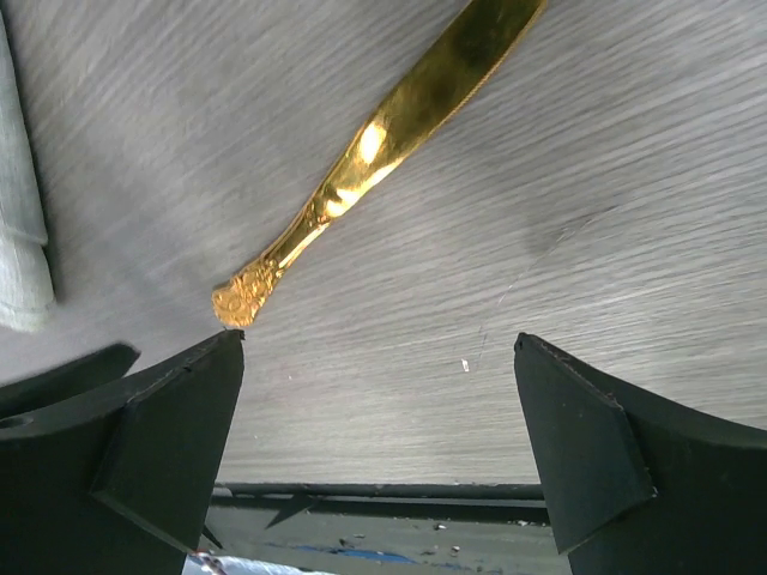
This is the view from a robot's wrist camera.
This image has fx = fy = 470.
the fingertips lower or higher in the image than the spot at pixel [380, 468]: higher
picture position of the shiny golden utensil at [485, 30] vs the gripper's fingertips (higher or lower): higher
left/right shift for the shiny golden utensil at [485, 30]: 0.03 meters to the right
